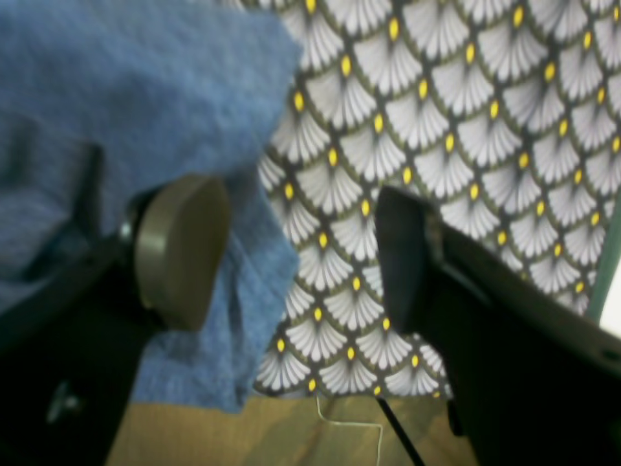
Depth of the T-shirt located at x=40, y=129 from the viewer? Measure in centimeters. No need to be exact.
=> 12 centimeters
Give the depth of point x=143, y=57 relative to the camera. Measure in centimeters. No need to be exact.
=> 11 centimeters
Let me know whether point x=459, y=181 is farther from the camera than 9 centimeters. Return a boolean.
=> True
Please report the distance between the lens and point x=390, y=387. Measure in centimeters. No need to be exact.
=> 20 centimeters
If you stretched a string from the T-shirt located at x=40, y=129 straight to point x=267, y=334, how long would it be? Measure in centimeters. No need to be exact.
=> 13 centimeters
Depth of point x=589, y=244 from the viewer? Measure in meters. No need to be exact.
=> 0.21 meters
